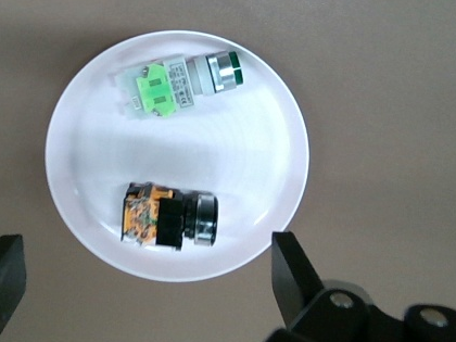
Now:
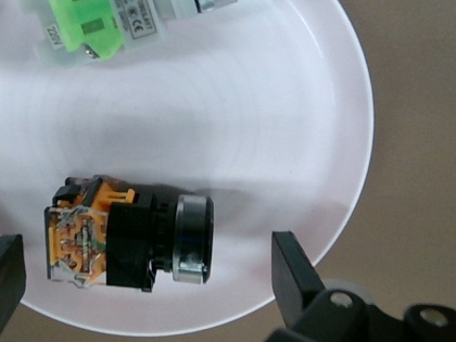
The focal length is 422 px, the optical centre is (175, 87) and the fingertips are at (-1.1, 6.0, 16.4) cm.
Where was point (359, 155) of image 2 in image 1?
[301, 174]
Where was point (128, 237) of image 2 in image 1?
[170, 217]
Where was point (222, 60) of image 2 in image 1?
[226, 117]
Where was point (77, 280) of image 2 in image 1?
[138, 242]
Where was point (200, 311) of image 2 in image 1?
[207, 265]
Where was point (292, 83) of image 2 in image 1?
[265, 132]
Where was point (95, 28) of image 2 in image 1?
[160, 101]
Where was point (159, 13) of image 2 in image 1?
[194, 93]
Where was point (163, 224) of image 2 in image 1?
[189, 210]
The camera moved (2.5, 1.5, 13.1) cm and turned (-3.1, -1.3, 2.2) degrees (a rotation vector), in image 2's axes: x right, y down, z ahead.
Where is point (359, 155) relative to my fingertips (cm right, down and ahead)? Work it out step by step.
Same point in image 1: (301, 174)
Lens distortion: small
Corrected for the turn = (301, 174) rotated by (3.1, 1.3, -2.2) degrees = (313, 146)
Shift in x = 313 - 359 = -46 px
Pixels from centre = 313 - 175 = 138 px
Depth = (focal length × move right - pixels from centre × move ahead) / shift = (422 × 2.5 - 138 × 13.1) / (-46) = (1055 - 1807.8) / (-46) = -752.8 / (-46) = 16.4 cm
Right of the camera = (x - centre x) × depth / focal length = (359 - 175) × 16.4 / 422 = 7.2 cm
Down from the camera = (y - centre y) × depth / focal length = (155 - 87) × 16.4 / 422 = 2.6 cm
Offset = (right, down, depth) - fingertips = (7.2, 2.6, 16.4) - (-1.1, 6.0, 16.4) = (8.3, -3.4, 0.0) cm
Is that point where the fingertips would close? no
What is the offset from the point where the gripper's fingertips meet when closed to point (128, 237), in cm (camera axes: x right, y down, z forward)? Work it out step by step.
Same point in image 1: (170, 217)
Lens distortion: small
Corrected for the turn = (170, 217) rotated by (3.1, 1.3, -2.2) degrees = (184, 192)
Shift in x = 184 - 128 = 56 px
Pixels from centre = 184 - 175 = 9 px
Depth = (focal length × move right - pixels from centre × move ahead) / shift = (422 × 2.5 - 9 × 13.1) / 56 = (1055 - 117.9) / 56 = 937.1 / 56 = 16.7 cm
Right of the camera = (x - centre x) × depth / focal length = (128 - 175) × 16.7 / 422 = -1.9 cm
Down from the camera = (y - centre y) × depth / focal length = (237 - 87) × 16.7 / 422 = 5.9 cm
Offset = (right, down, depth) - fingertips = (-1.9, 5.9, 16.7) - (-1.1, 6.0, 16.4) = (-0.8, -0.1, 0.3) cm
Is that point where the fingertips would close? yes
